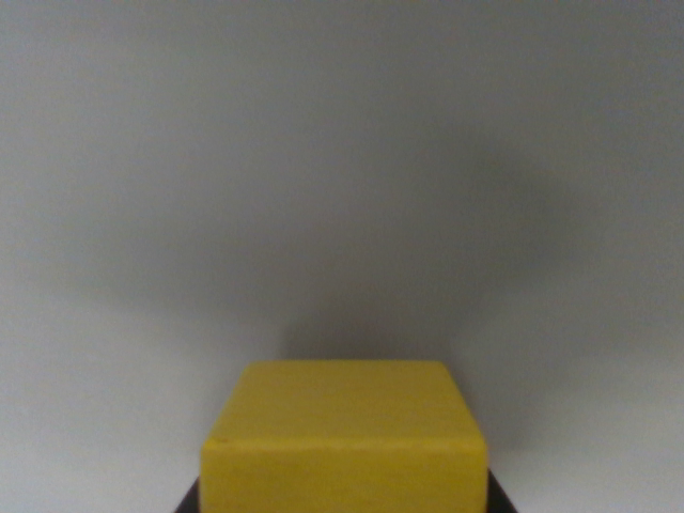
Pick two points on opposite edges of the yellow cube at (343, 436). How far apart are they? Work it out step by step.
Actual size ~ 4.1 cm
Opposite edges: (208, 436), (481, 436)
Size in the image = 481 - 208 = 273 px
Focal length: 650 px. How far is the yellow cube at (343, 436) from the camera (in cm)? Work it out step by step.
Distance from the camera = focal length * actual size / size in the image = 650 * 4.1 / 273 = 9.8 cm
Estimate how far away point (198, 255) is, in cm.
14.6
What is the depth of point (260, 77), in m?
0.139
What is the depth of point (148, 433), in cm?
15.4
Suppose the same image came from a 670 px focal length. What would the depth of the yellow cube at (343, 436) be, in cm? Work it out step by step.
Distance from the camera = focal length * actual size / size in the image = 670 * 4.1 / 273 = 10.1 cm
